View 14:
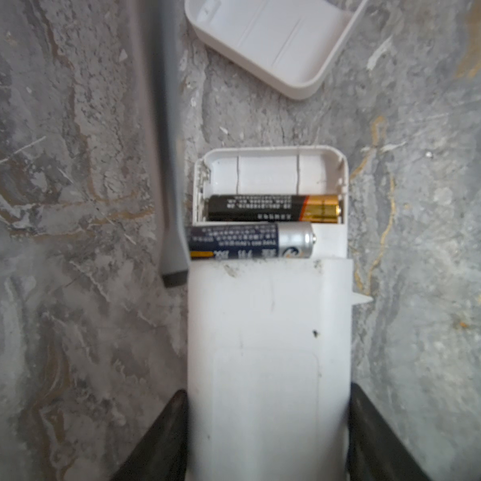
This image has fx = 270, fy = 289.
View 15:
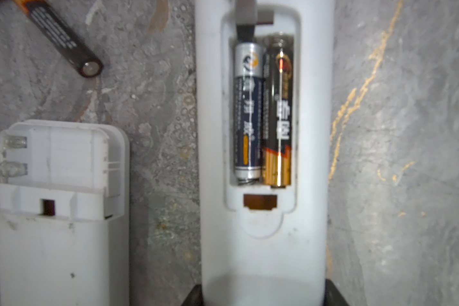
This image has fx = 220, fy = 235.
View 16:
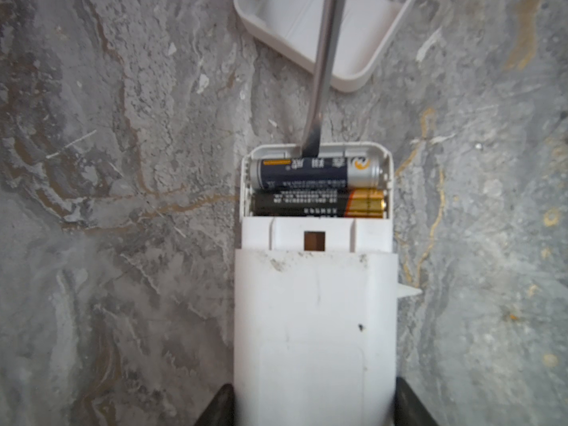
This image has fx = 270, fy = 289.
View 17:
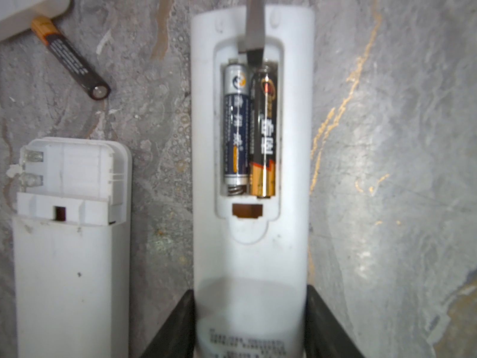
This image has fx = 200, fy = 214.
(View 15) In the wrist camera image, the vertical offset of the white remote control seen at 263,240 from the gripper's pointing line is 33 millimetres up.
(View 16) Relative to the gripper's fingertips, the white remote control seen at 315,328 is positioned 2 millimetres right, 29 millimetres up and 1 millimetre forward.
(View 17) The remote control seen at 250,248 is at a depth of 77 millimetres.
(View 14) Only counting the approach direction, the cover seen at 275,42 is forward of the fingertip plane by 59 millimetres.
